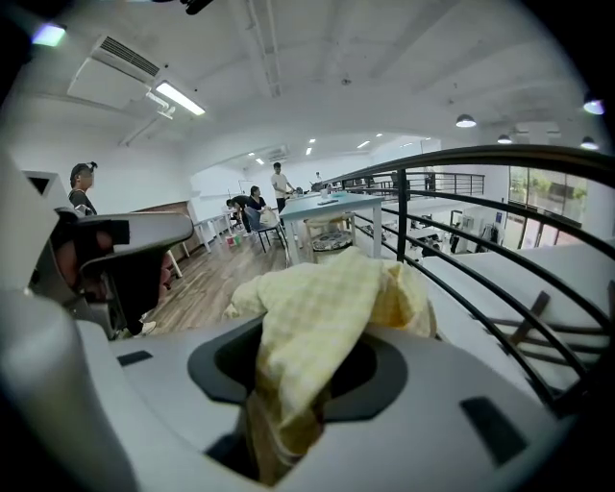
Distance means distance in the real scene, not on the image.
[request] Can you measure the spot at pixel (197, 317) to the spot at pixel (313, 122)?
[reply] 4.20 meters.
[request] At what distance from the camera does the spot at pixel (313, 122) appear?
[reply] 2.84 meters.
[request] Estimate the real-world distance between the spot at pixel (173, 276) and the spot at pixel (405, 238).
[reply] 3.30 meters.
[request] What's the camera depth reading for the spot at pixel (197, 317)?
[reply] 1.17 meters.
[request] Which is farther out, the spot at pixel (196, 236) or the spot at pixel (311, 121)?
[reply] The spot at pixel (196, 236).
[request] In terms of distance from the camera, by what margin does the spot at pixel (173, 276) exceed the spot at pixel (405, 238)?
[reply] 1.09 meters.
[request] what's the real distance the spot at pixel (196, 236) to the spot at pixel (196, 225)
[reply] 1.04 meters.
